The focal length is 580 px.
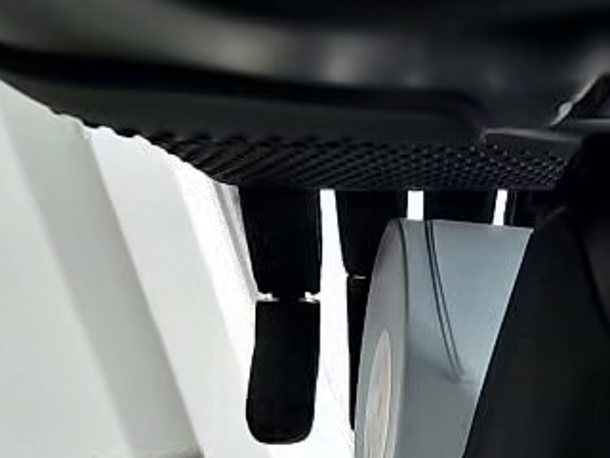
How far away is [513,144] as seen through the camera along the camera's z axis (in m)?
0.082

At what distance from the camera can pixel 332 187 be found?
10.7 cm

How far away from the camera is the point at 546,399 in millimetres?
60

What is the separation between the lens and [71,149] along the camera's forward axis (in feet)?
1.254

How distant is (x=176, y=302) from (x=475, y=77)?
305mm

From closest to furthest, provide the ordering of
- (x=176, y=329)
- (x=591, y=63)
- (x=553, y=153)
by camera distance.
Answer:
1. (x=591, y=63)
2. (x=553, y=153)
3. (x=176, y=329)

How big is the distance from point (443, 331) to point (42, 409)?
35.1 cm

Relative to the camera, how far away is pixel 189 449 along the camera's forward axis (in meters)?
0.371

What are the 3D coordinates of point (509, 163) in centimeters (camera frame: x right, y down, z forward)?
(3.2, -1.1, 8.8)

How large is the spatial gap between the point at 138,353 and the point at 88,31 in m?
0.342

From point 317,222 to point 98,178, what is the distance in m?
0.266

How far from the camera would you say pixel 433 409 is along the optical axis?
99 mm

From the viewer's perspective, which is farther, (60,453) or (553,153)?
(60,453)

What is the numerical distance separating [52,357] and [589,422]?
1.256 feet

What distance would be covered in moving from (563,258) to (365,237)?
3.35 inches

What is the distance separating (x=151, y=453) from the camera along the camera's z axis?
0.377 metres

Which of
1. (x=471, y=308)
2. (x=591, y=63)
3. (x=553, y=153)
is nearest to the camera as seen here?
(x=591, y=63)

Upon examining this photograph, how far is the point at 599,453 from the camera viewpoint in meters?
0.055

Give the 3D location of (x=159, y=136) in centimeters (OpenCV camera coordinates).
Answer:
(-1.7, -1.1, 7.8)

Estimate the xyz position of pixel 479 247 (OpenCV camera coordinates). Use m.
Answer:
(0.036, 0.003, 0.118)

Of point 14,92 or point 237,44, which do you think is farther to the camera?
point 14,92

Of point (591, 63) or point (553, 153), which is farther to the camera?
point (553, 153)

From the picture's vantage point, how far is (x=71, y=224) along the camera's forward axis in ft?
1.257
